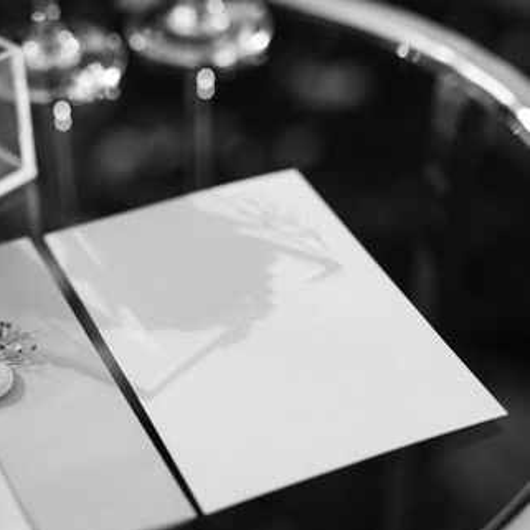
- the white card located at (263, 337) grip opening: 0.10 metres.
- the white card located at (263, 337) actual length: 0.16 metres.
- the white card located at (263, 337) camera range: 0.66 metres.
